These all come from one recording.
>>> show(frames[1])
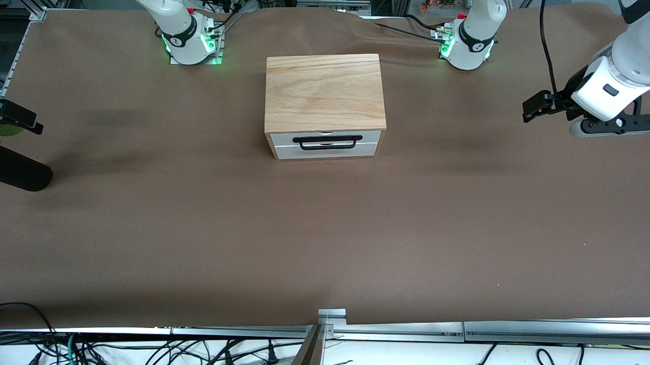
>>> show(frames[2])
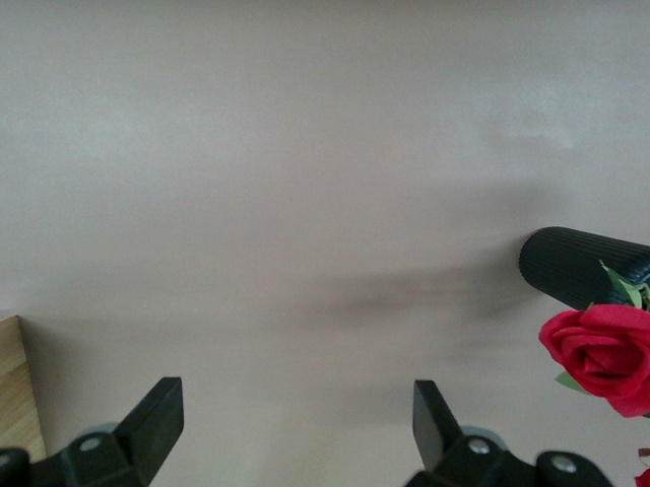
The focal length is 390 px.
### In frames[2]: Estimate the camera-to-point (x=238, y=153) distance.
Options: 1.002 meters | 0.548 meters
0.548 meters

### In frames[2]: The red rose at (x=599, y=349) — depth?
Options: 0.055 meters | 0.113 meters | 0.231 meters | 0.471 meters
0.231 meters

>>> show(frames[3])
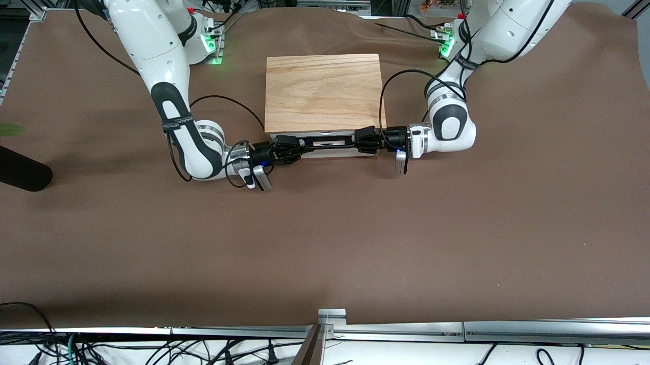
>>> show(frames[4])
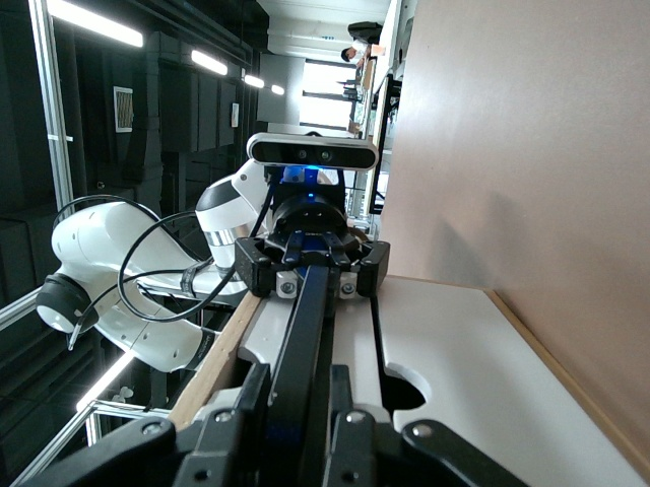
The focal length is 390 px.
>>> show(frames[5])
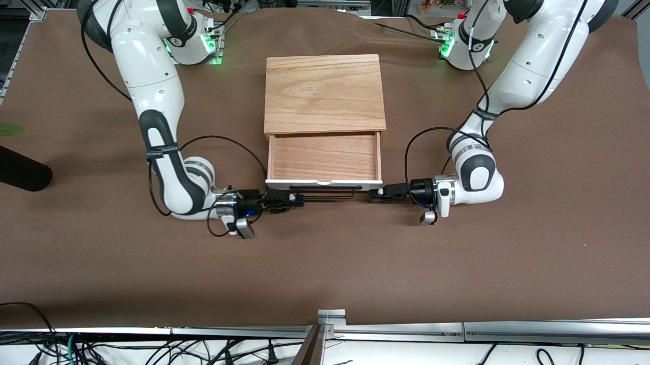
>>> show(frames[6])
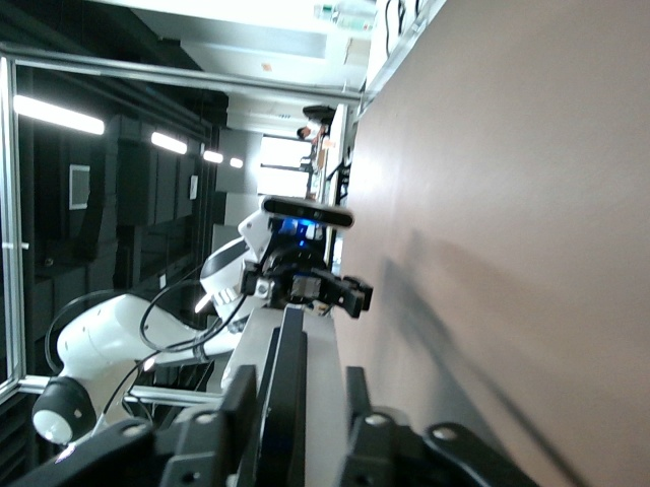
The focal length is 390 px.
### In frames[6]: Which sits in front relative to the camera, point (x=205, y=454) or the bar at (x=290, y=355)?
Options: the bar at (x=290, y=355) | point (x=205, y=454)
point (x=205, y=454)

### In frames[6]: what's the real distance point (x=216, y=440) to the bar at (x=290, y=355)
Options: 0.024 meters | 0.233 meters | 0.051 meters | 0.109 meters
0.051 meters

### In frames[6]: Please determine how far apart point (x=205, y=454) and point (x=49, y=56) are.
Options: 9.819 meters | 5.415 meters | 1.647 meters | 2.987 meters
1.647 meters

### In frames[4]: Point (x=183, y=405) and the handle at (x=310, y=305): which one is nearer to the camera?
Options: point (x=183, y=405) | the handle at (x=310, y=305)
point (x=183, y=405)

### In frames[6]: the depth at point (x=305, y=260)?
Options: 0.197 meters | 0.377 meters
0.377 meters

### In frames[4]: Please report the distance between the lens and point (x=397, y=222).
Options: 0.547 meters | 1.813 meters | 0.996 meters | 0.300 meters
0.996 meters

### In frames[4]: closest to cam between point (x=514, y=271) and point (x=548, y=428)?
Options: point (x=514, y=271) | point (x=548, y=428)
point (x=548, y=428)

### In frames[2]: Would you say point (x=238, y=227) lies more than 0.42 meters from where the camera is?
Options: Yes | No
Yes

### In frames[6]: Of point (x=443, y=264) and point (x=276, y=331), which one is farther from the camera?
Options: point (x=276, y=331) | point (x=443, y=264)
point (x=443, y=264)

